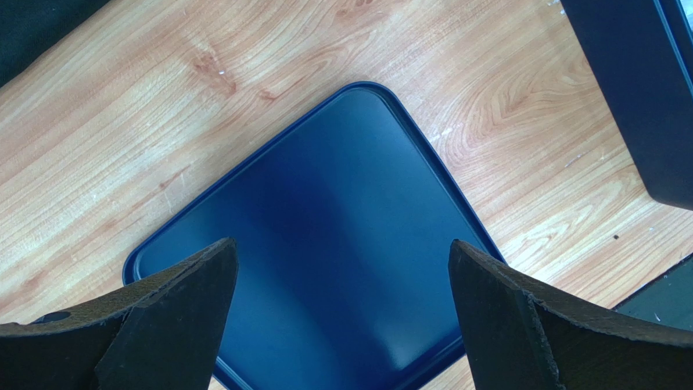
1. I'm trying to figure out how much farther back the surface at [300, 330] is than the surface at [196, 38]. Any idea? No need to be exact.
4 centimeters
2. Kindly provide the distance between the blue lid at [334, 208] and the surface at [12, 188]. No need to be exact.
17 centimeters
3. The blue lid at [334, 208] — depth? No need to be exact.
23 centimeters
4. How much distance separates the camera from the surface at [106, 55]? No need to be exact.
19 centimeters
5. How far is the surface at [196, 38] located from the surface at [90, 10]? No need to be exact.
5 centimeters
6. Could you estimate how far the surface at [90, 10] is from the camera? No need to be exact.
18 centimeters
